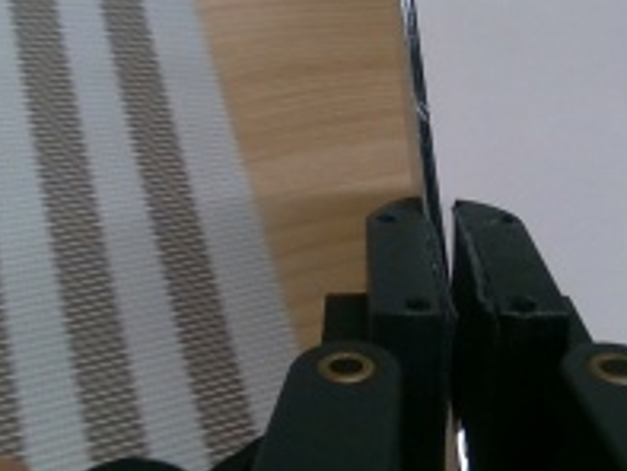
Looking at the surface at x=39, y=275 and the surface at x=584, y=256, the one further back is the surface at x=39, y=275.
Looking at the surface at x=520, y=122 and the surface at x=246, y=370, the one further back is the surface at x=246, y=370.
Looking at the surface at x=625, y=46 and the surface at x=393, y=272, the one further back is the surface at x=625, y=46.
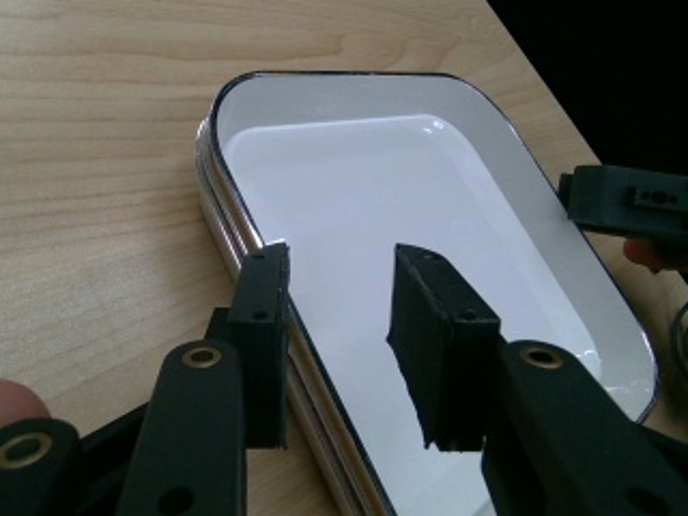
Looking at the surface at x=41, y=181 and the surface at x=426, y=192, the one further back is the surface at x=426, y=192.
Looking at the surface at x=132, y=287 and the surface at x=626, y=203, the one further back is the surface at x=626, y=203.
Looking at the surface at x=471, y=164 and the surface at x=164, y=59, the one further back is the surface at x=471, y=164.
